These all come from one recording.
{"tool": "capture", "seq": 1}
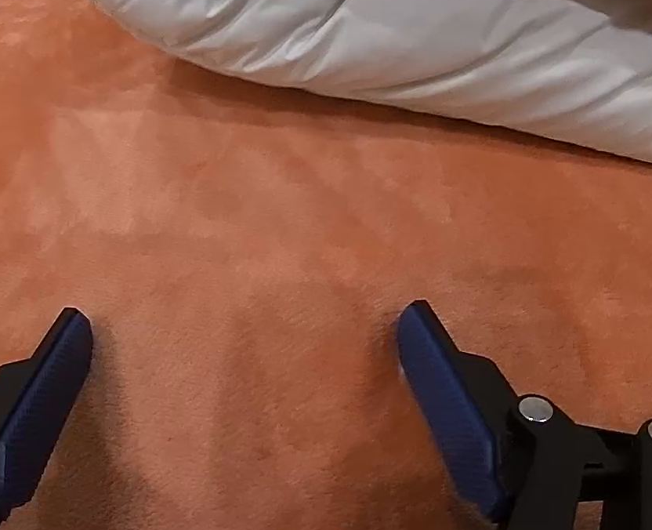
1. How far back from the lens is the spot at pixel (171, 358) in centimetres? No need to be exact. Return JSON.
{"result_cm": 11}
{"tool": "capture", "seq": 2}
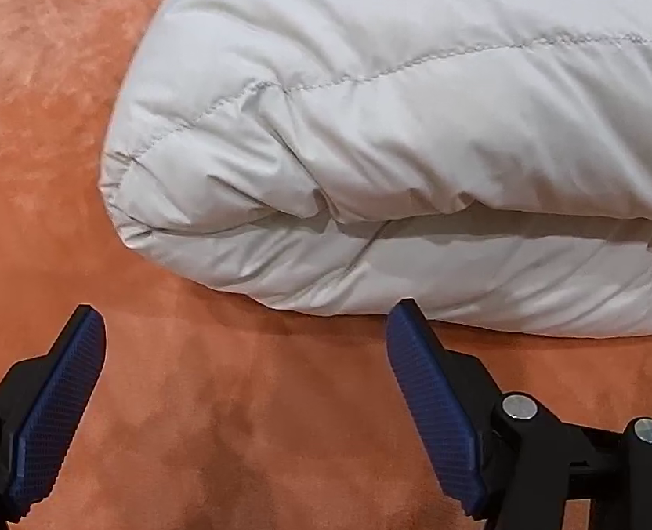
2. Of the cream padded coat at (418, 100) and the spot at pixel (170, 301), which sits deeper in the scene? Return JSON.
{"result": "spot at pixel (170, 301)"}
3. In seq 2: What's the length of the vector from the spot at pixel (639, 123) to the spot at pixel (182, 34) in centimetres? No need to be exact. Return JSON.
{"result_cm": 13}
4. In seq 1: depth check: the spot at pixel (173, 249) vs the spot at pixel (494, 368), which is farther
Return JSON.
{"result": "spot at pixel (173, 249)"}
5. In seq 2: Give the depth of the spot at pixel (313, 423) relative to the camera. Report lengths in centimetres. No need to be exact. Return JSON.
{"result_cm": 17}
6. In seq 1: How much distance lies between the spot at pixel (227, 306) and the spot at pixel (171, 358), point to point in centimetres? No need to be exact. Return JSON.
{"result_cm": 2}
